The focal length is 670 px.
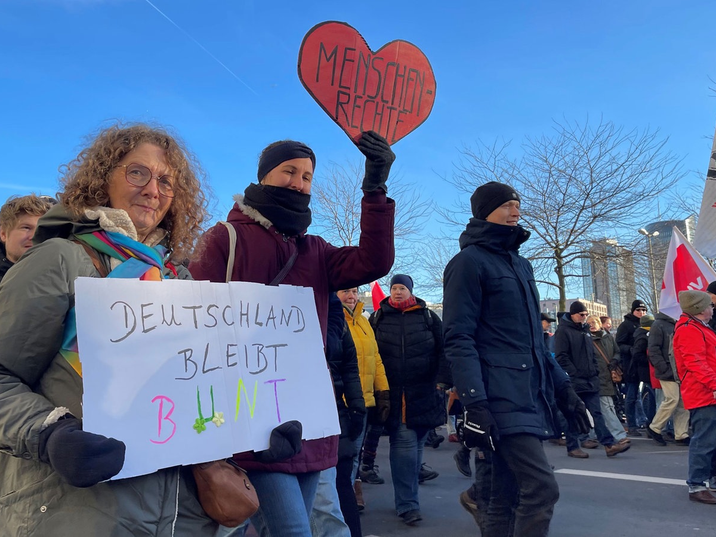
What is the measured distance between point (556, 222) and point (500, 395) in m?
15.2

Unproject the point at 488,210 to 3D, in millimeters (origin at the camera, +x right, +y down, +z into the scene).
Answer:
(791, -349, 4081)

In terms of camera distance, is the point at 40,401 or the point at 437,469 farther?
the point at 437,469

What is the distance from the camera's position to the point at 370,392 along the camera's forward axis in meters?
5.92

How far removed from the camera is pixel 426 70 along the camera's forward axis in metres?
3.04

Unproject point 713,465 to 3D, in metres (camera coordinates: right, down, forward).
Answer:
(3.42, 1.90, 6.59)

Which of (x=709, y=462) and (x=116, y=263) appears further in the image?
(x=709, y=462)

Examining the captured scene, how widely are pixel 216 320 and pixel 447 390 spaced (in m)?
7.23

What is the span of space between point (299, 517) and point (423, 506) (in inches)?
158

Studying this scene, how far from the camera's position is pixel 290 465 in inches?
96.2

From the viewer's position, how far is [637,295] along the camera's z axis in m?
32.8

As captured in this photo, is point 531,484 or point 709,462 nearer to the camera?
point 531,484

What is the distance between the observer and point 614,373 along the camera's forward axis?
425 inches

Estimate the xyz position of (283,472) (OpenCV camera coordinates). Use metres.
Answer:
(-0.27, 0.75, 2.43)

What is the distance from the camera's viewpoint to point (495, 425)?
344 centimetres

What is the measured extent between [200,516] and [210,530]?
0.05 metres

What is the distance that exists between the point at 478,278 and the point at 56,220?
2541mm

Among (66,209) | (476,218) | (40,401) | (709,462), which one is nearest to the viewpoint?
(40,401)

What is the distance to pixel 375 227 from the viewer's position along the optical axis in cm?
265

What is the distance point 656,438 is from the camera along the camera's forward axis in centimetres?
1010

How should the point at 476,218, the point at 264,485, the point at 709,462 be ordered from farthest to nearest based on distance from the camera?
the point at 709,462
the point at 476,218
the point at 264,485

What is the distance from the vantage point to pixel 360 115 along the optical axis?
9.02 feet

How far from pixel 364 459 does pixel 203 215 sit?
5.73 meters
